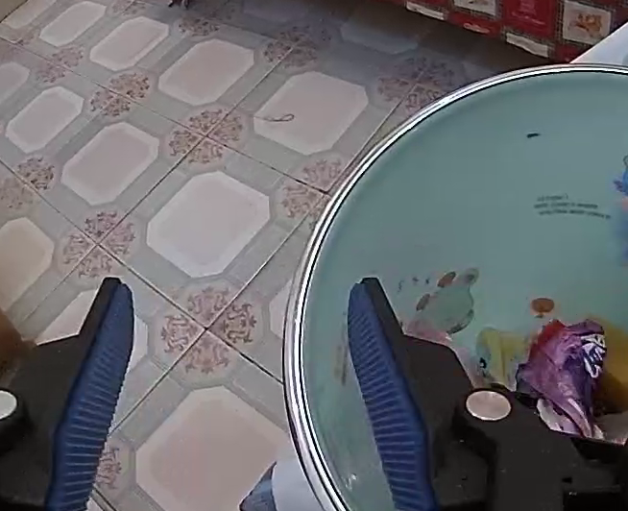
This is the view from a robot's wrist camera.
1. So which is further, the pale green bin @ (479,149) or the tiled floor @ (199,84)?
tiled floor
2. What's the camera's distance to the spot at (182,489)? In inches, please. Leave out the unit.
30.7
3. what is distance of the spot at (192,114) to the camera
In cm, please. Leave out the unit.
118.4
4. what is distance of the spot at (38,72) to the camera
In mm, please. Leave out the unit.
1424
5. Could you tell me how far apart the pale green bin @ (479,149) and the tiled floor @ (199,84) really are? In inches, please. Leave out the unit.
42.4
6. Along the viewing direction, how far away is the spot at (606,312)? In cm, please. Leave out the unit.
33.6
